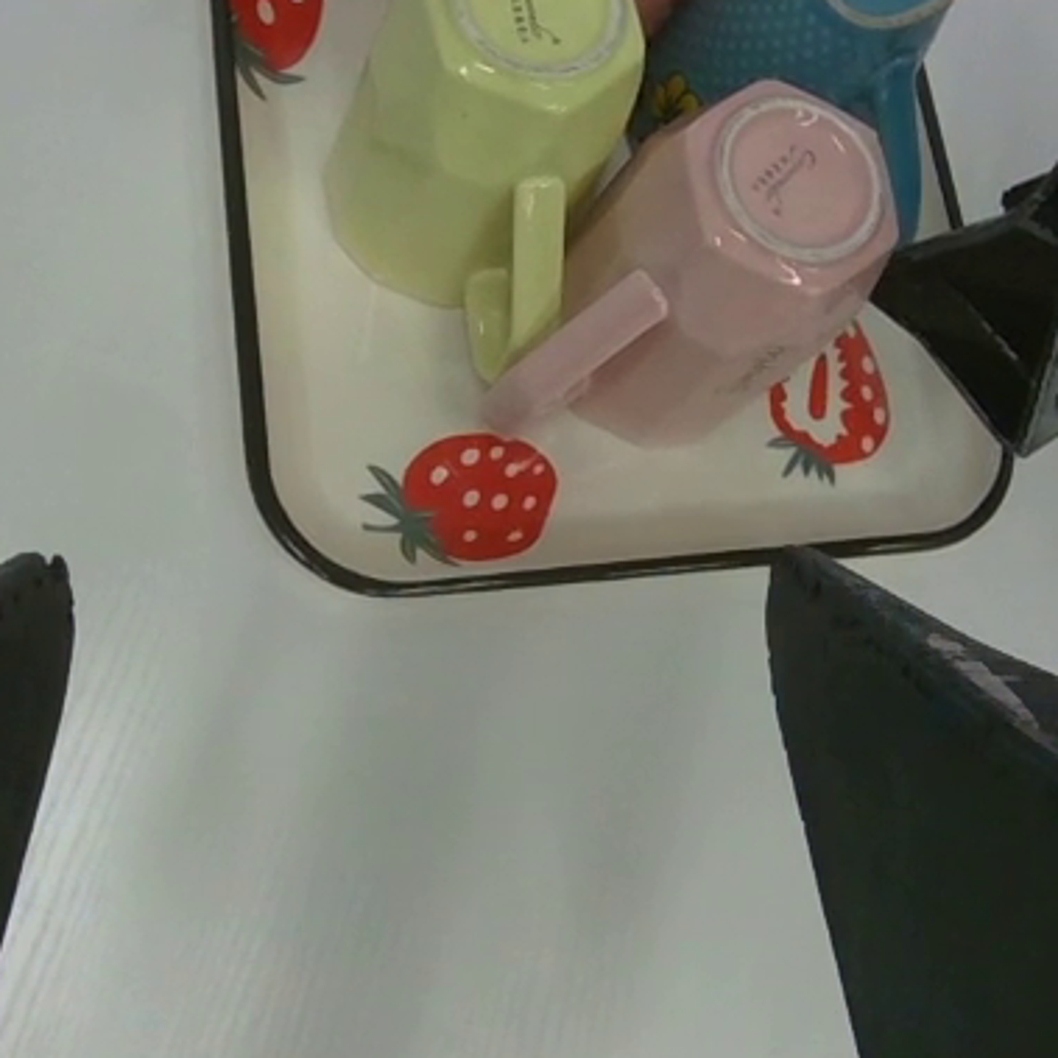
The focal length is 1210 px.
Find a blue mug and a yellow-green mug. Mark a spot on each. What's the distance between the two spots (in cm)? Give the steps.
Blue mug: at (816, 15), depth ≈ 34.5 cm
Yellow-green mug: at (495, 90), depth ≈ 30.5 cm
Difference across the image ≈ 10.0 cm
Depth difference = 34.5 - 30.5 = 4.0 cm
Distance = sqrt(difference across the image^2 + depth difference^2) = sqrt(10.0^2 + 4.0^2) = 10.8 cm
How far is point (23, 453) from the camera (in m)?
0.366
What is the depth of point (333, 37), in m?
0.422
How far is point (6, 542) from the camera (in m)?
0.358
